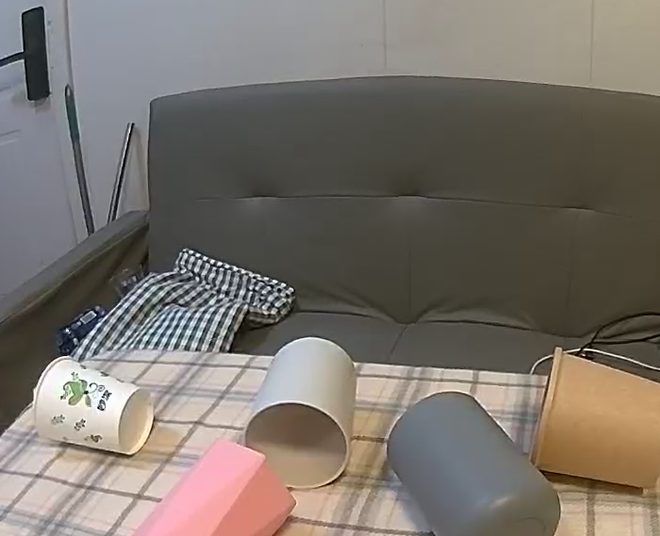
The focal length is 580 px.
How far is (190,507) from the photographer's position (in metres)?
0.284

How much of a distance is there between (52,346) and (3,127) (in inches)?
33.47

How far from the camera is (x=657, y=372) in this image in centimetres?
84.4

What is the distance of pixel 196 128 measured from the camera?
3.874ft

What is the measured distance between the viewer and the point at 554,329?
996mm

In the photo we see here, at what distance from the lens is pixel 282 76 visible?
1.190m

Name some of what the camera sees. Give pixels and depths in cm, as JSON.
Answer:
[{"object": "dark grey cup", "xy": [475, 486], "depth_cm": 28.0}, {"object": "white leaf-print paper cup", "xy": [93, 406], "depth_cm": 40.3}, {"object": "pink faceted cup", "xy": [208, 528], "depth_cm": 27.7}, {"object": "tan paper cup", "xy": [604, 418], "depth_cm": 32.1}, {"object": "pale grey cup", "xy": [303, 411], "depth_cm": 37.2}]

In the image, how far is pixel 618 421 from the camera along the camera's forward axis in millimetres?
319

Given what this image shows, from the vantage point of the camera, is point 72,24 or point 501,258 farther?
point 72,24

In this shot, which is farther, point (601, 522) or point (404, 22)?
point (404, 22)

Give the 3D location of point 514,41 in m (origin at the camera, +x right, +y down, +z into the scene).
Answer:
(0.332, -0.450, 1.021)

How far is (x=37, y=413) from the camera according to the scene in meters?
0.409

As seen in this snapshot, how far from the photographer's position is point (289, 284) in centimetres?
115.3

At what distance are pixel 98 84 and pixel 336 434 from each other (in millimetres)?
1267

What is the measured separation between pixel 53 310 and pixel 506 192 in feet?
2.833

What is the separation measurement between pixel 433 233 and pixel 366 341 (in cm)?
23.3

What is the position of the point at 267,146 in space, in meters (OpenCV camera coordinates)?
(-0.126, -0.244, 1.134)

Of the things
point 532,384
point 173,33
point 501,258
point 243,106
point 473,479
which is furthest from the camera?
point 173,33
